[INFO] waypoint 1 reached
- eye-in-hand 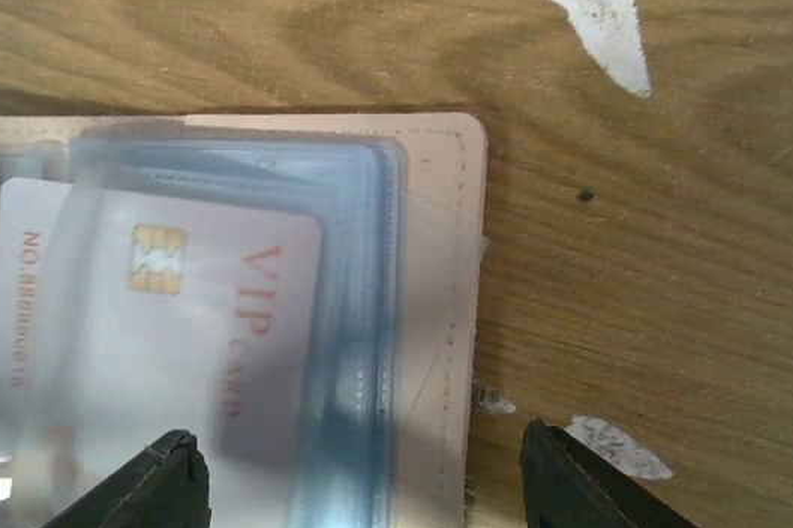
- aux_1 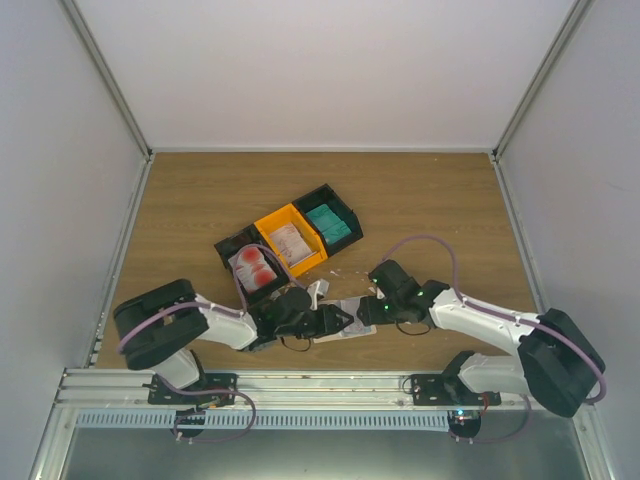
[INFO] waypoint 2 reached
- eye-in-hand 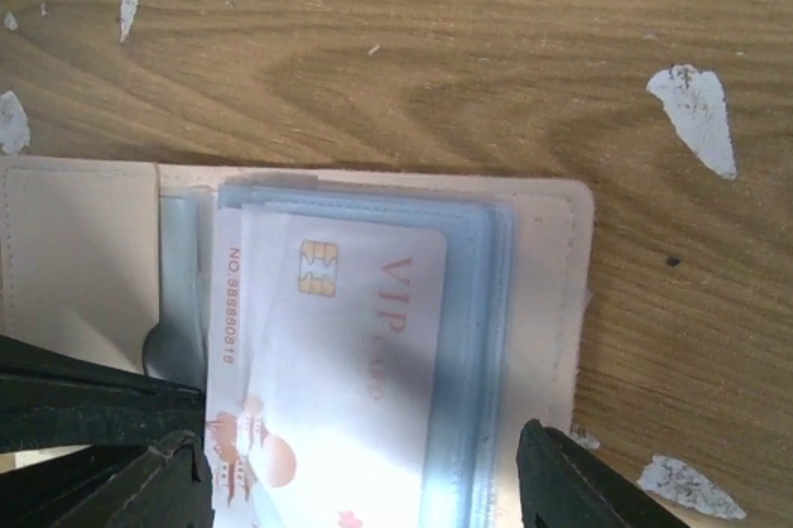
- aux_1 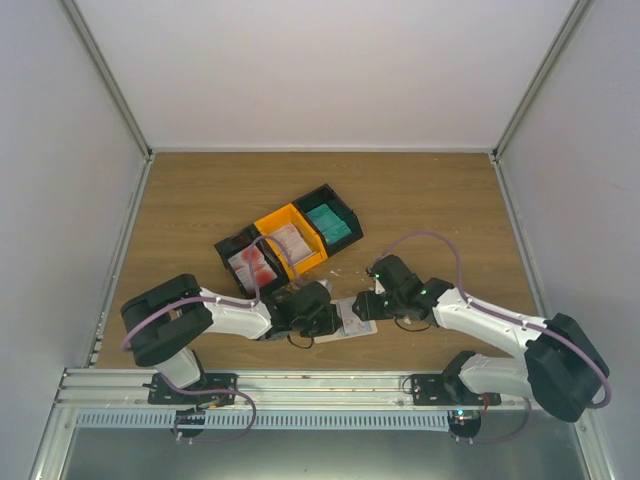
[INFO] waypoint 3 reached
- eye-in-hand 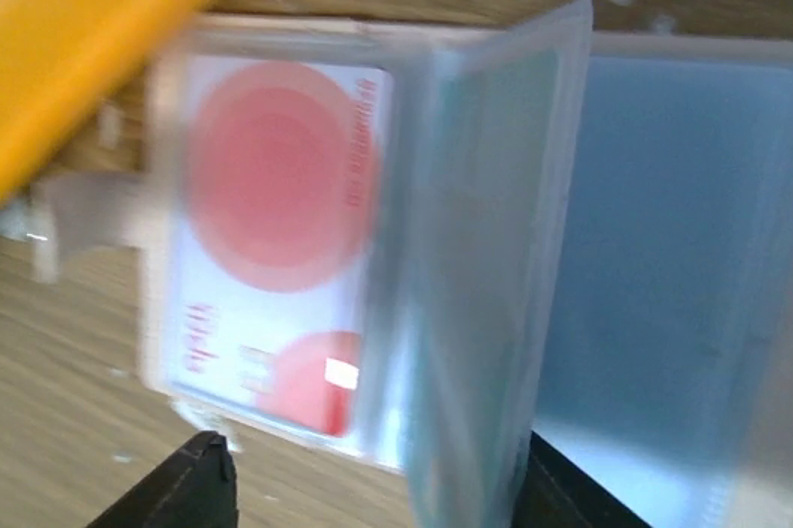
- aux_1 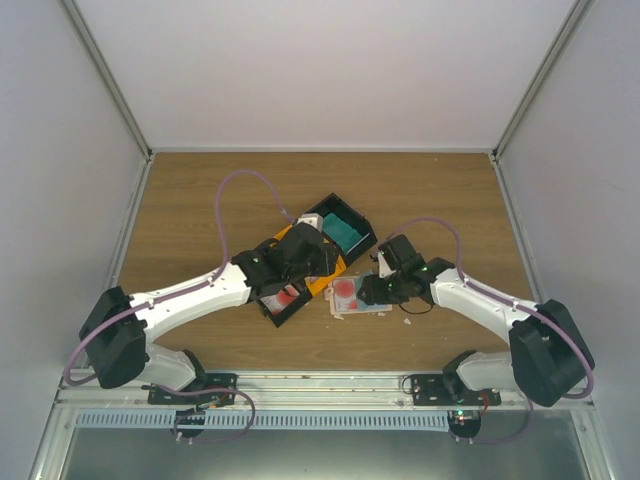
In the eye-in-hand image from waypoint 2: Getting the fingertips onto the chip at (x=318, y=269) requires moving 0.4 in to the left, 0.6 in up and 1.6 in forward.
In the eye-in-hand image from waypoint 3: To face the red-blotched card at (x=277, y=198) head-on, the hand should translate 0.9 in to the left and 0.8 in up.
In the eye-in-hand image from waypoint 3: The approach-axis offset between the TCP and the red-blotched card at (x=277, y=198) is 2.7 in.
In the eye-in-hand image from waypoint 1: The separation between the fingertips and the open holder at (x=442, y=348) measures 0.9 in.
